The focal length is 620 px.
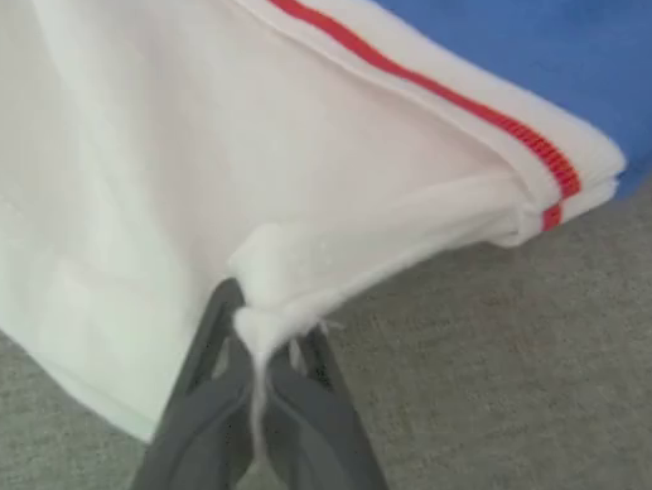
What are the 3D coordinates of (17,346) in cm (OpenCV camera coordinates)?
(-6.2, 2.1, 12.2)

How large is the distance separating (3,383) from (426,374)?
8.5 centimetres

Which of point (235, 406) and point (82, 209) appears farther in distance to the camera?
point (82, 209)

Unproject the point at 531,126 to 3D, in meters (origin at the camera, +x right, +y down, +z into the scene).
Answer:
(0.040, -0.023, 0.124)

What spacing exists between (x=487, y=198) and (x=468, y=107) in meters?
0.019

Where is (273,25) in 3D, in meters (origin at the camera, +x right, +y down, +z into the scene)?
(-0.011, -0.047, 0.130)

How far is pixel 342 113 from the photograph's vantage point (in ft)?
0.418

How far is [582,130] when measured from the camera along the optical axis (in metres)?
0.124

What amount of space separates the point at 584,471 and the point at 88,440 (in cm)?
9.8

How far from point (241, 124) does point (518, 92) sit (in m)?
0.057

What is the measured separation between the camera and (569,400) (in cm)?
13.1

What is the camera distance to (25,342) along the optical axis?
0.387 ft

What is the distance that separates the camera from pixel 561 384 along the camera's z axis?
0.431 feet

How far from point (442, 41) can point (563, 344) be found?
2.68 inches

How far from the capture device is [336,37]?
0.423 ft

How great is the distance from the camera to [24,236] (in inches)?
4.54

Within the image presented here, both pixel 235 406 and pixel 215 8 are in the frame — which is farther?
pixel 215 8

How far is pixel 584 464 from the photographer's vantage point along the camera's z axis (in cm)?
12.9

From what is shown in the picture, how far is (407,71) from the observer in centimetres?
12.7

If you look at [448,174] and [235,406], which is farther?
[448,174]
